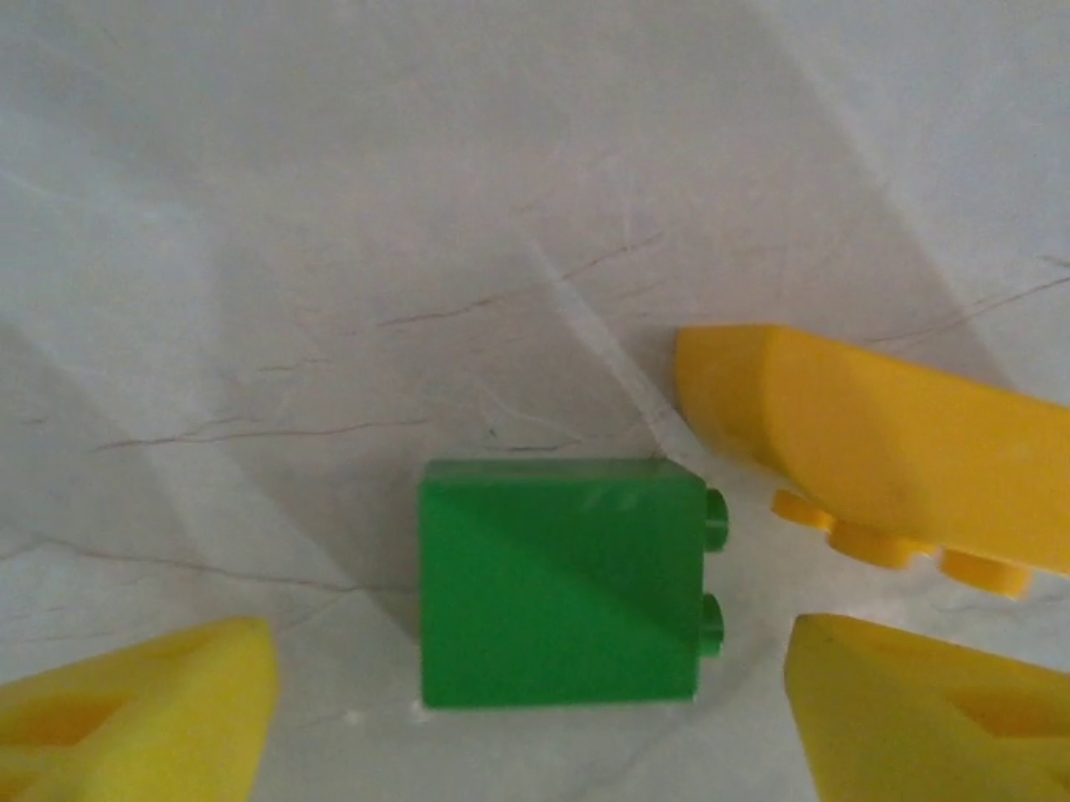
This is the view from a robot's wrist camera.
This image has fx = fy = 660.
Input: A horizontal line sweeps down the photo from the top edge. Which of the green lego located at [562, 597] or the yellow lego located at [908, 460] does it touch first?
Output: the yellow lego
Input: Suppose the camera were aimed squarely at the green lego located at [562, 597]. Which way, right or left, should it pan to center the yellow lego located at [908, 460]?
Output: right
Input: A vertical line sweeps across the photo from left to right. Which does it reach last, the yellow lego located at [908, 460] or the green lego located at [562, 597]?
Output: the yellow lego
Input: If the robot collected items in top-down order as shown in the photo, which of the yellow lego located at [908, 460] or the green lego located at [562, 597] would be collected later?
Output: the green lego
